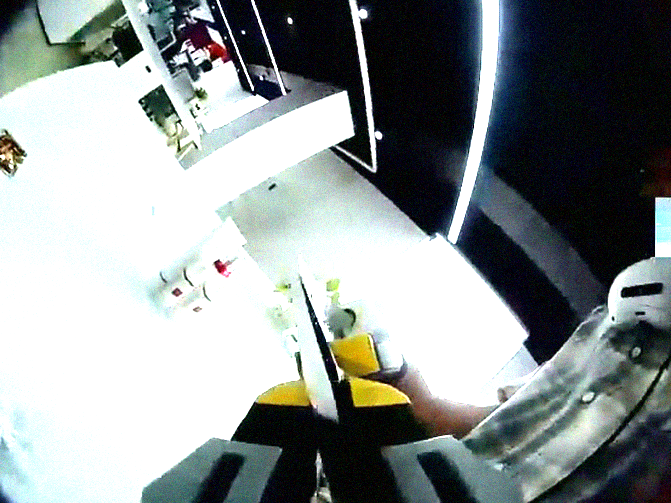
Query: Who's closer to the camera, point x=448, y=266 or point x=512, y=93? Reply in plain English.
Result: Between point x=448, y=266 and point x=512, y=93, the one closer to the camera is point x=512, y=93.
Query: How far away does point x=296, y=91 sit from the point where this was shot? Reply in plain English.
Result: From where the picture was taken, point x=296, y=91 is about 2.85 metres away.
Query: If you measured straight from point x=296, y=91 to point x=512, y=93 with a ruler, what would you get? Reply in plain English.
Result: In the real scene, point x=296, y=91 and point x=512, y=93 are separated by 2.57 metres, point to point.
